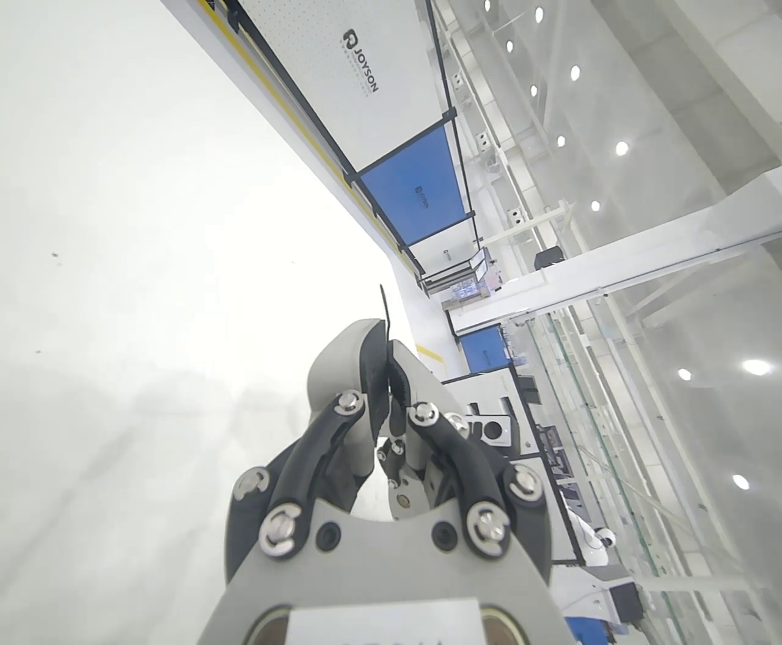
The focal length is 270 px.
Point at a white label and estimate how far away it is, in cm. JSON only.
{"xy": [441, 621], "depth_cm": 4.7}
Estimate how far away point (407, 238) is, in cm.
333.7
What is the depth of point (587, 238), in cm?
429.8
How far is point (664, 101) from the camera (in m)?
2.989
